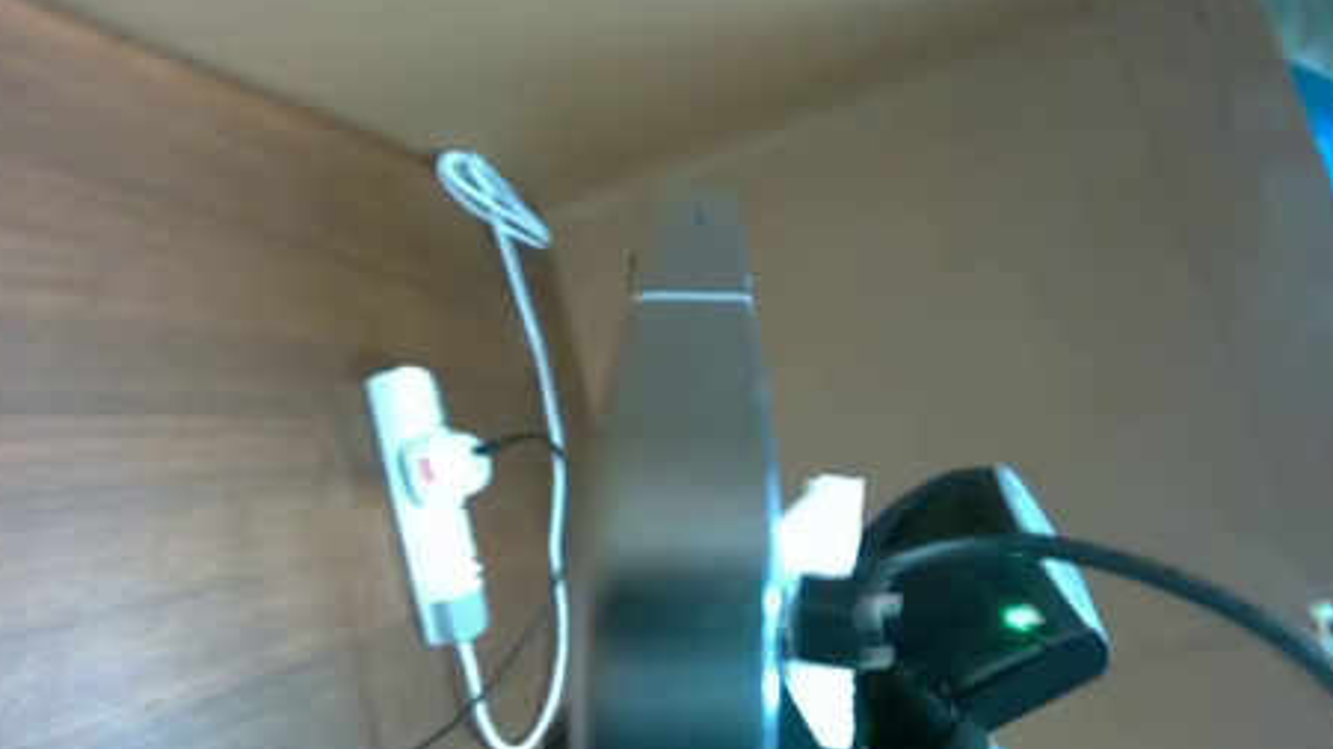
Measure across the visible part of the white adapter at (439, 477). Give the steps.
Real size: about 20.5 cm
Edge pixels: (413, 367), (477, 635)
Size in the image = sqrt((477 - 413)^2 + (635 - 367)^2) = 276 px
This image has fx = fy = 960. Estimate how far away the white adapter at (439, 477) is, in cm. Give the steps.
Depth = focal length * real size / size in the image = 960 * 20.5 / 276 = 71.3 cm
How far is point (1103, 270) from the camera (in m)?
0.946
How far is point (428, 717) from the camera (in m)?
0.655
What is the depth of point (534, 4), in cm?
67.5
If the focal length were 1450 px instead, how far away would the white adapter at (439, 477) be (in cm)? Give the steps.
Depth = focal length * real size / size in the image = 1450 * 20.5 / 276 = 107.7 cm
